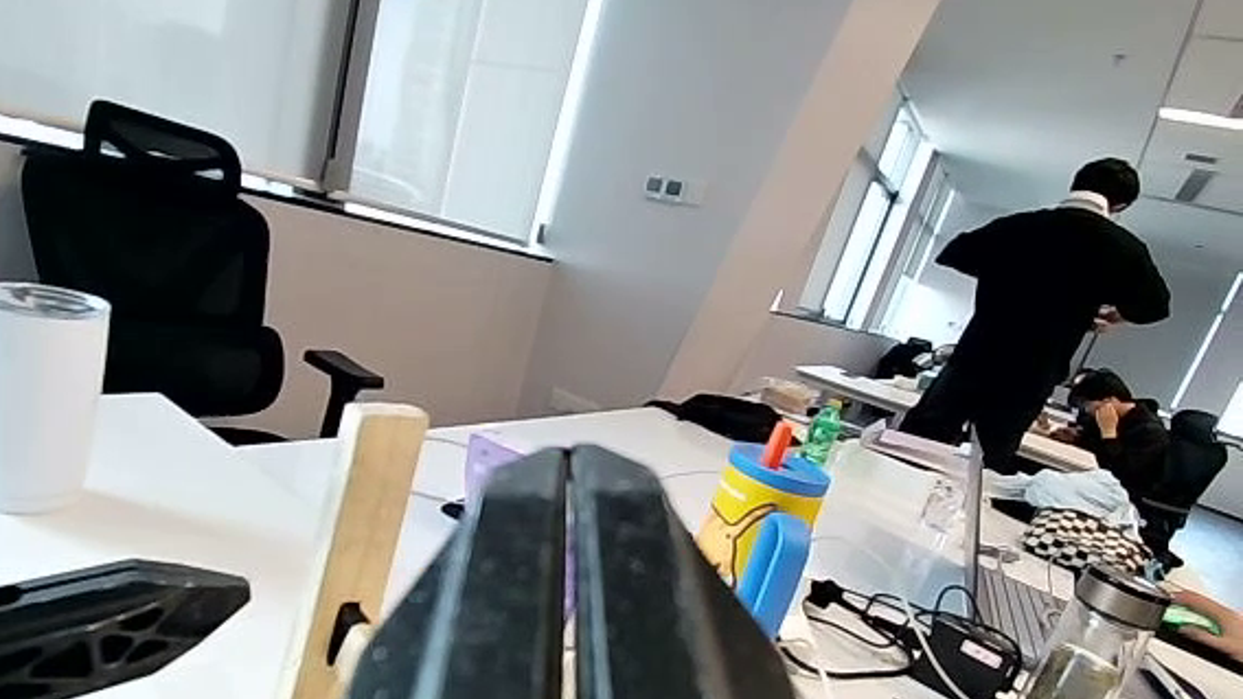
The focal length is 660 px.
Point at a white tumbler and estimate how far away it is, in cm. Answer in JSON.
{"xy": [38, 334], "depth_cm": 48.1}
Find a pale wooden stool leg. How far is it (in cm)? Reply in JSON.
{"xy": [334, 573], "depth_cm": 22.1}
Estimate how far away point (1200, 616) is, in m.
1.03
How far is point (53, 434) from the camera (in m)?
0.52
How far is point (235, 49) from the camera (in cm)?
162.4
